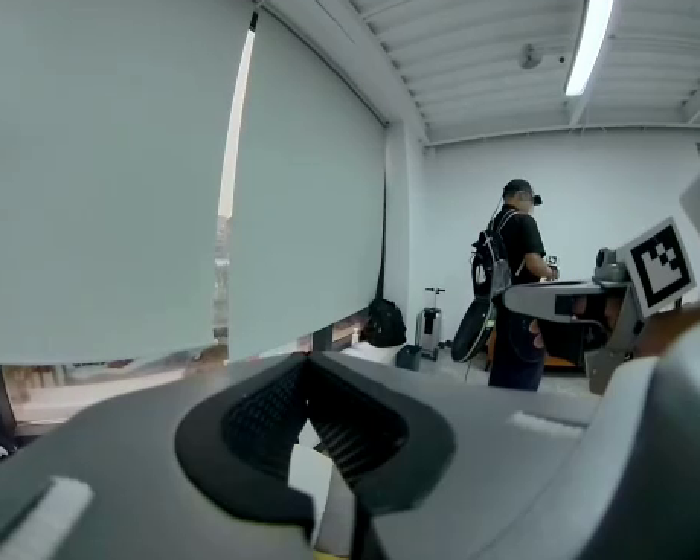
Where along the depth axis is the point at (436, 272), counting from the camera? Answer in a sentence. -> From the lens, the point at (436, 272) is about 323 centimeters away.
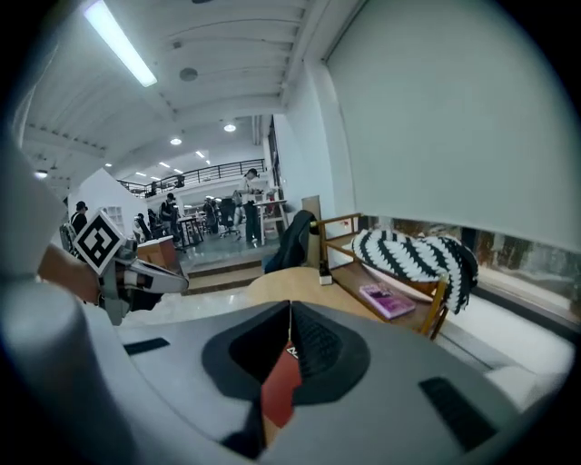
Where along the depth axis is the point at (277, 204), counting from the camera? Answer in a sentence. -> From the lens, the point at (277, 204) is about 246 centimeters away.
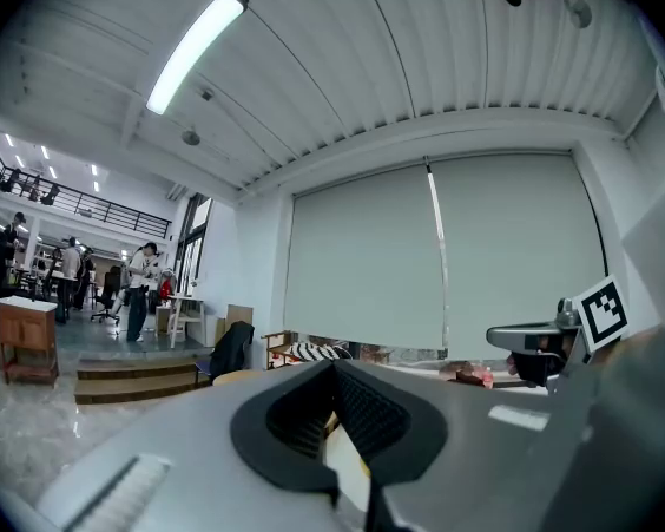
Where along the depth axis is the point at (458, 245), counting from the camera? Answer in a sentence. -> From the lens, the point at (458, 245) is about 134 centimeters away.
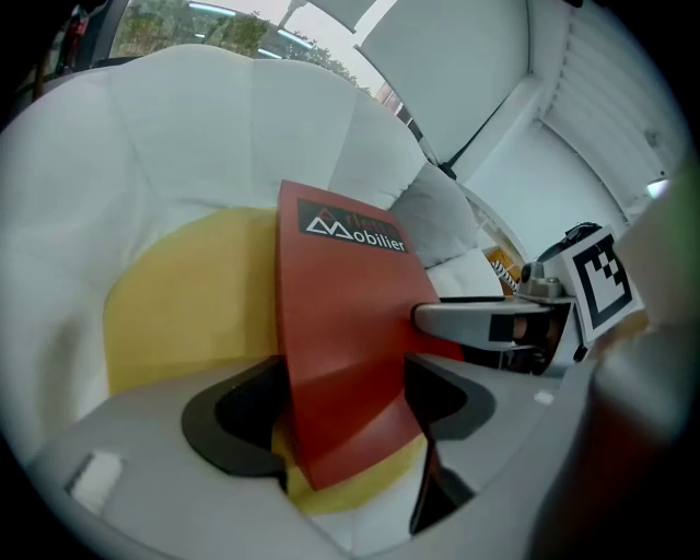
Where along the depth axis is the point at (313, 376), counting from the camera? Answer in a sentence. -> From the lens, the point at (313, 376) is about 7 centimeters away.
